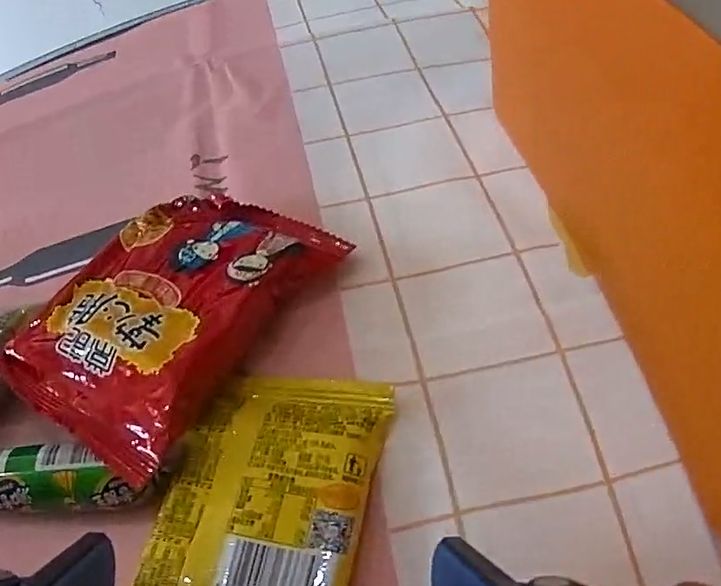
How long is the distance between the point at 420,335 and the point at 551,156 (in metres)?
0.092

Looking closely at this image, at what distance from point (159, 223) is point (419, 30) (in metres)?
0.214

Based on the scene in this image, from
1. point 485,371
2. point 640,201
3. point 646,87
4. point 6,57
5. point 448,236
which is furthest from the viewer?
point 6,57

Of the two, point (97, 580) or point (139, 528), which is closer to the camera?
point (97, 580)

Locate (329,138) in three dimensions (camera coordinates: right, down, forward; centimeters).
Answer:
(-1.4, -7.6, 31.0)

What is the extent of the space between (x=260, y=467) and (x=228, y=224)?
10.0cm

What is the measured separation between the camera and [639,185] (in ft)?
0.590

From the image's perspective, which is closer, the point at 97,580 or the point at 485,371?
the point at 97,580

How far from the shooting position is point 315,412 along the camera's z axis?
19.9 cm

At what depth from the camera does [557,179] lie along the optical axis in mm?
246

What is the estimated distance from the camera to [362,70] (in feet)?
1.140

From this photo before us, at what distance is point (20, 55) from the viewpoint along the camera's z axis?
56.90 inches

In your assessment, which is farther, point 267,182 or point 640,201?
point 267,182

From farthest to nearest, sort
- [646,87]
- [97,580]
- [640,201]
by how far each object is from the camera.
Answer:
[640,201] → [646,87] → [97,580]

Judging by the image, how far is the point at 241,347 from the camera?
0.213m

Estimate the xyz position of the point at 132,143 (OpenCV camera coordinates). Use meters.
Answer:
(-0.123, -0.085, 0.336)

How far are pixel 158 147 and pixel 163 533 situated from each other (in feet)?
0.722

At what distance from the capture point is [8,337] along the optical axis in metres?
0.223

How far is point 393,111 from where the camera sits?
31.7cm

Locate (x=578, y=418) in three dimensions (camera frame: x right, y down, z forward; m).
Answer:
(0.071, 0.038, 0.198)

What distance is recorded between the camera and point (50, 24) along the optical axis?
1419 mm

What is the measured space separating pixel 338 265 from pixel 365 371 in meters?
0.052

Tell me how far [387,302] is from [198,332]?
0.071 metres
